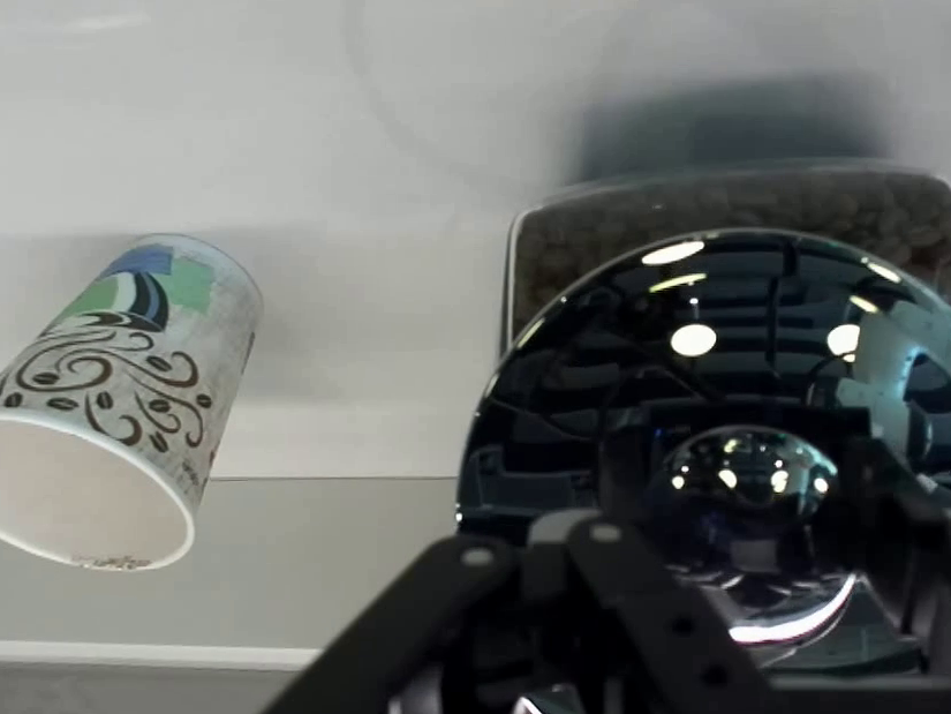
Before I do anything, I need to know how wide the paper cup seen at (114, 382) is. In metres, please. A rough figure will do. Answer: roughly 0.08 metres
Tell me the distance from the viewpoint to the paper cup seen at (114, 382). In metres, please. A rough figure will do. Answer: It's 0.29 metres away.
